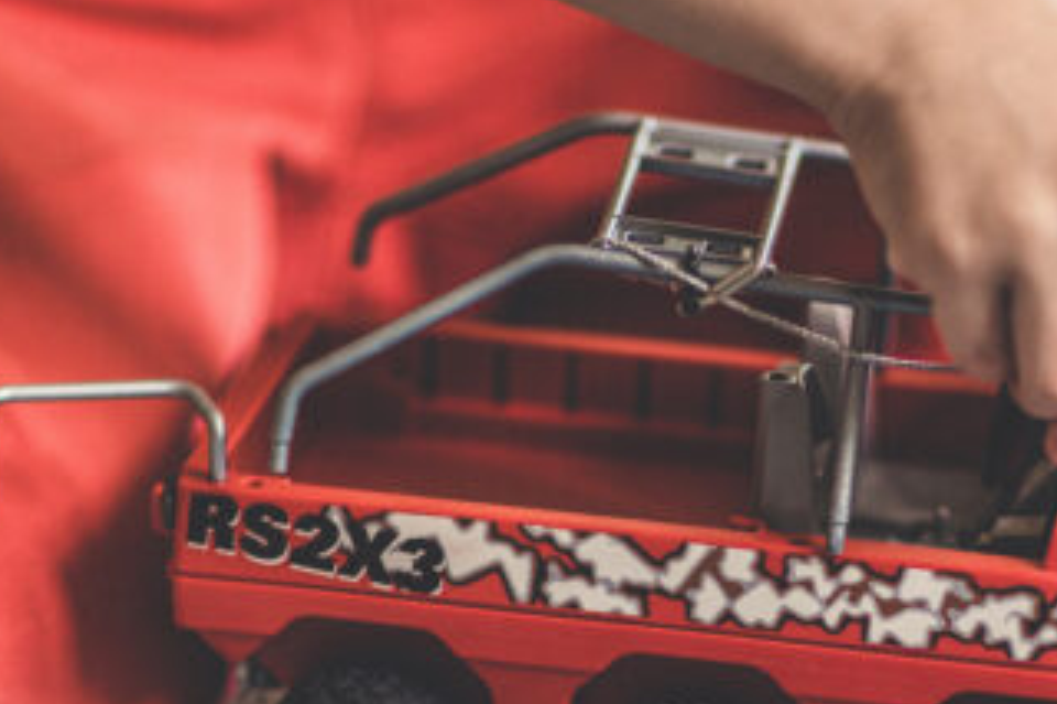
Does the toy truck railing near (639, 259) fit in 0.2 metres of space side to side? Yes.
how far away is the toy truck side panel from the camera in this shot About 0.763 metres.
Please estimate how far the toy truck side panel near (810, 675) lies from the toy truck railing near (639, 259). About 0.092 metres.
